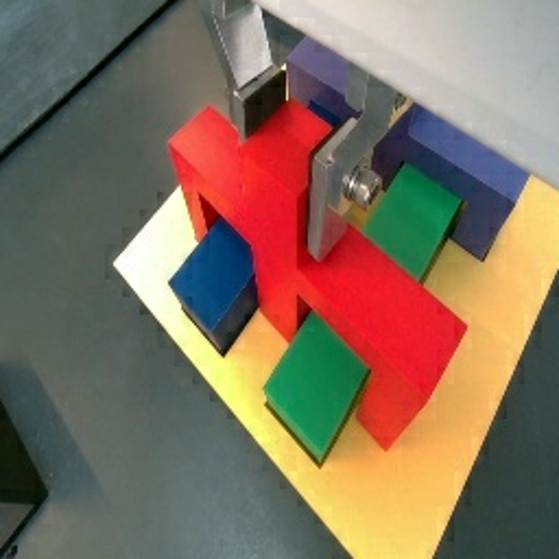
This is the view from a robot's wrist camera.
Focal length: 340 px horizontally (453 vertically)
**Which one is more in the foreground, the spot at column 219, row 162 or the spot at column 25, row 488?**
The spot at column 219, row 162, I think.

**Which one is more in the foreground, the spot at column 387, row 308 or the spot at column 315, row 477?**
The spot at column 387, row 308, I think.

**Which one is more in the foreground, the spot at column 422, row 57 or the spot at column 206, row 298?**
The spot at column 422, row 57, I think.

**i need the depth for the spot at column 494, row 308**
Maybe 0.200 metres.

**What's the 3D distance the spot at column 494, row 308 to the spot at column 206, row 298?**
About 0.169 metres.

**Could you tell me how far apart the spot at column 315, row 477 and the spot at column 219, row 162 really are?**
Close to 0.134 metres.

